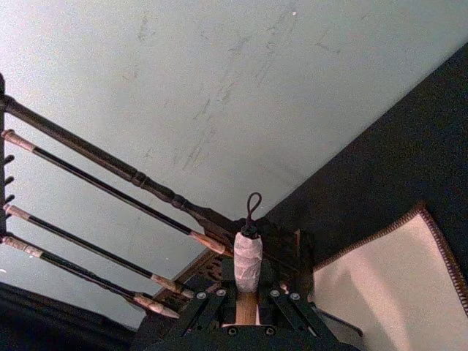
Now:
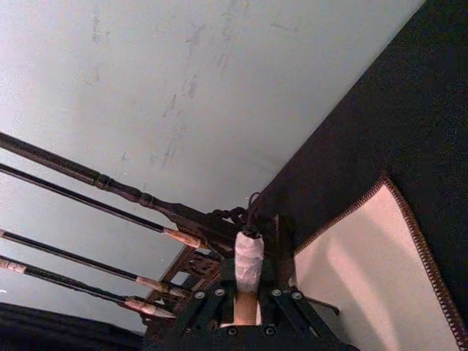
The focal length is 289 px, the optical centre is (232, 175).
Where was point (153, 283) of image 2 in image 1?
[166, 282]
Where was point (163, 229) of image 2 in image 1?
[190, 231]
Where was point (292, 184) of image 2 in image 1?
[314, 200]
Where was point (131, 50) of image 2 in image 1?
[174, 52]
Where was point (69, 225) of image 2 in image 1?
[81, 214]
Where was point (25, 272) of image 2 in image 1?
[41, 257]
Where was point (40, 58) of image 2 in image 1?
[83, 50]
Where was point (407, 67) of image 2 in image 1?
[448, 100]
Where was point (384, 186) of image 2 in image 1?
[418, 215]
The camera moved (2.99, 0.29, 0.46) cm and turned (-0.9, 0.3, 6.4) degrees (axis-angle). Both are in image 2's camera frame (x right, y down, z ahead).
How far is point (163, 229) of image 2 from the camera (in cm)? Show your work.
Same point in image 1: (190, 231)
Lens distortion: small
Without the rotation = (190, 231) rotated by (0.9, -0.3, -6.4) degrees = (195, 231)
Disparity in x = 195 - 163 = 32 px
Pixels from centre = 195 - 232 = -37 px
Depth = (focal length * move right - pixels from centre * move ahead) / disparity = (289 * 2.99 - (-37) * 0.46) / 32 = (864.11 - (-17.02)) / 32 = 881.13 / 32 = 27.5 cm
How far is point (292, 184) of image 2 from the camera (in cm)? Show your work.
Same point in image 1: (314, 200)
Lens distortion: small
Without the rotation = (314, 200) rotated by (0.9, -0.3, -6.4) degrees = (314, 186)
Disparity in x = 314 - 292 = 22 px
Pixels from centre = 314 - 232 = 82 px
Depth = (focal length * move right - pixels from centre * move ahead) / disparity = (289 * 2.99 - 82 * 0.46) / 22 = (864.11 - 37.72) / 22 = 826.39 / 22 = 37.6 cm
